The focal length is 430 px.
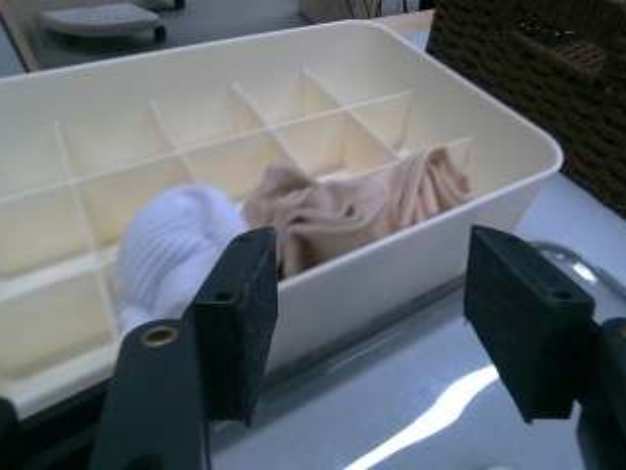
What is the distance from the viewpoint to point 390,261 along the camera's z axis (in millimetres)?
183

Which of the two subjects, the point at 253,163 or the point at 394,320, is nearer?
the point at 394,320

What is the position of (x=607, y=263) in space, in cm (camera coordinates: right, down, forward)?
(19.1, 1.8, 26.7)

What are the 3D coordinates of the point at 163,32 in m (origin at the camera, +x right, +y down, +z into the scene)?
(-0.606, -0.821, 1.737)

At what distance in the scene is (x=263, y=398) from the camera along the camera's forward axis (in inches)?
7.93

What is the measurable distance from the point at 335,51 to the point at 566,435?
28.8 centimetres

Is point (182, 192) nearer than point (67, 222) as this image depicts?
Yes

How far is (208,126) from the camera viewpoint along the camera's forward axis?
12.27 inches

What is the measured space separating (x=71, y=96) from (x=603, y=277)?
1.126ft

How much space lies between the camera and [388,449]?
18.8 centimetres

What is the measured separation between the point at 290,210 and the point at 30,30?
164.7 cm

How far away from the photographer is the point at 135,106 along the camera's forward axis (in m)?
0.279

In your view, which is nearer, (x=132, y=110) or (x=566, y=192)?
(x=132, y=110)

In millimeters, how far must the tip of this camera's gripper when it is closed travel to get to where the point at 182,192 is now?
110

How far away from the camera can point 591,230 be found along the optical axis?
0.943 ft

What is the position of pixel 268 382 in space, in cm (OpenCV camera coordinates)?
(-2.1, 7.0, 20.3)

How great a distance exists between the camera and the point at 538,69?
31.9 cm

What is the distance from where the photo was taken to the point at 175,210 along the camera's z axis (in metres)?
0.187

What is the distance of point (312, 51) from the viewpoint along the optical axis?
31.7 centimetres

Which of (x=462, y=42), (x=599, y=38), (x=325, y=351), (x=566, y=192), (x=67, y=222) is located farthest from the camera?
(x=462, y=42)

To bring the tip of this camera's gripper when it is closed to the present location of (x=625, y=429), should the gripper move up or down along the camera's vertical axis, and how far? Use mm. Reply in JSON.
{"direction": "down", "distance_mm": 18}

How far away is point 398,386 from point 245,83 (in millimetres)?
227

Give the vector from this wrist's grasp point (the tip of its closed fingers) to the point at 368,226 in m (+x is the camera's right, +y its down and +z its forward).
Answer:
(0.009, -0.011, 0.062)

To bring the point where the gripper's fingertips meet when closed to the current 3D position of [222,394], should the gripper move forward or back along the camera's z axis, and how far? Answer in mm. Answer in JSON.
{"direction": "back", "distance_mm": 36}

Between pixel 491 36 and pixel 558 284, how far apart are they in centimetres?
34.1

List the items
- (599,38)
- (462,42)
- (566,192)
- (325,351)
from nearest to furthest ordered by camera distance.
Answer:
(325,351) → (599,38) → (566,192) → (462,42)

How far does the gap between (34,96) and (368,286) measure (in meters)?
0.219
